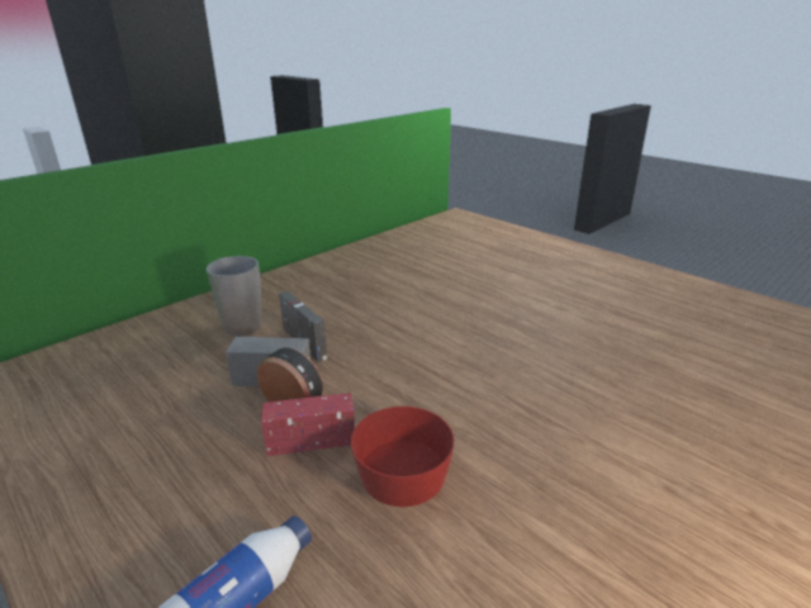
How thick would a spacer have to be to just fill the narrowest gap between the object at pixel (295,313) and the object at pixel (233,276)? 32 millimetres
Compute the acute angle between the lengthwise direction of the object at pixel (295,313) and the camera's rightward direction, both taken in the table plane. 54 degrees
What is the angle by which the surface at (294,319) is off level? 90 degrees
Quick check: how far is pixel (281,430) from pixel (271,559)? 175 millimetres
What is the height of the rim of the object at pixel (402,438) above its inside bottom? 45 millimetres
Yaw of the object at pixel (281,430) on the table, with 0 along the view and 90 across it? 80 degrees
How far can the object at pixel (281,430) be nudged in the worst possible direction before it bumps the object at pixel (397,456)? 18 millimetres
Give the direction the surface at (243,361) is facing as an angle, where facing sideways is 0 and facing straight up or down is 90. 0 degrees
